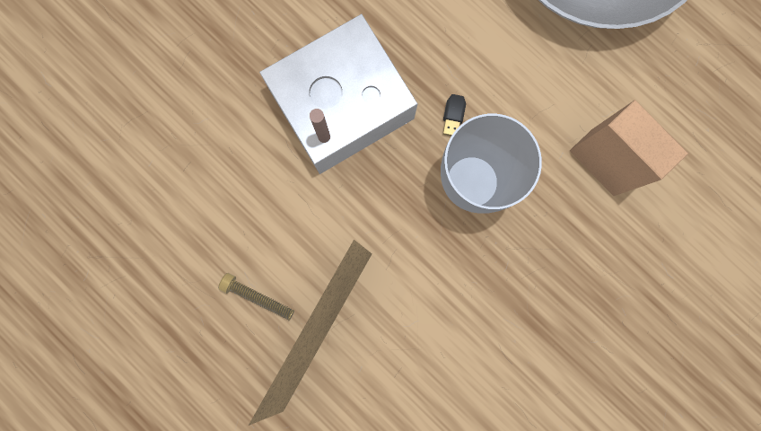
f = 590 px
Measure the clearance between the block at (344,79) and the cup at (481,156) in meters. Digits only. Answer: 0.04
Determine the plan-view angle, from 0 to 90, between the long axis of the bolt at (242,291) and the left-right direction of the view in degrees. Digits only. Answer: 26
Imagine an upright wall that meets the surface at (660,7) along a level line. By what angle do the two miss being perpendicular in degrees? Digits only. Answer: 60
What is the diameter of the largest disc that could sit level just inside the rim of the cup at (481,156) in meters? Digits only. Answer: 0.06
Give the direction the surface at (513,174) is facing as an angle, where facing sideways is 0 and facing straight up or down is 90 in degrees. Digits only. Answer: 9
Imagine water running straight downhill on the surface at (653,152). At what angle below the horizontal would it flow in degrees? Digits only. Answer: 0
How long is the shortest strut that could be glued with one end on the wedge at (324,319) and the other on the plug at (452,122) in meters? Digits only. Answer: 0.12
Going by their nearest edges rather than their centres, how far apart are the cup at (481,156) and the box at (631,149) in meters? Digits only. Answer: 0.05
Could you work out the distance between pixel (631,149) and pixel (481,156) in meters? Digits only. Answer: 0.12
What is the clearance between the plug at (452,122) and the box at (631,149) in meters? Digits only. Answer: 0.09
